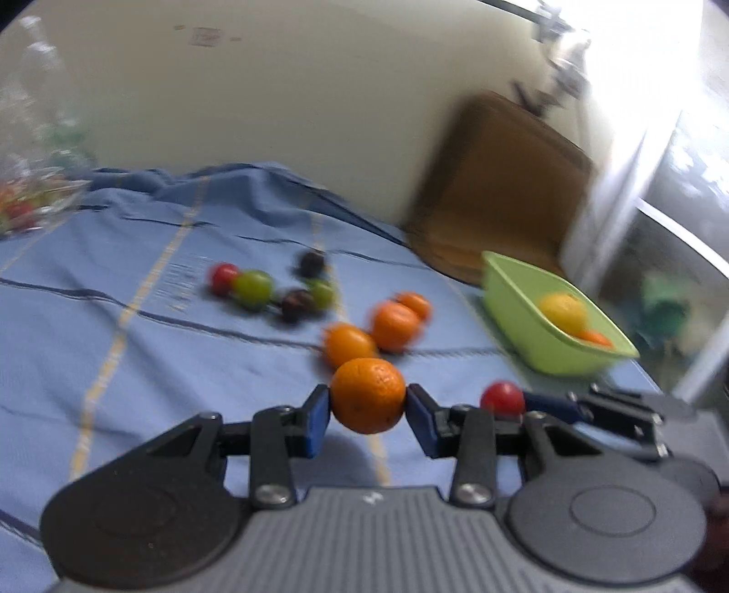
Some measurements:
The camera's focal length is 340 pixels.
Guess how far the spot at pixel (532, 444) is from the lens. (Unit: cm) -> 7.9 cm
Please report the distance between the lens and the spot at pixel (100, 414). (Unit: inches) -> 4.9 in
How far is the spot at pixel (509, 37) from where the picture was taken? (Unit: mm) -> 360 mm
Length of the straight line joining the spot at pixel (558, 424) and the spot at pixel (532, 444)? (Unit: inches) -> 0.6 in
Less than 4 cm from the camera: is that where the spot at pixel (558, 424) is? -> No
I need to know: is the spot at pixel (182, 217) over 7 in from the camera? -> Yes
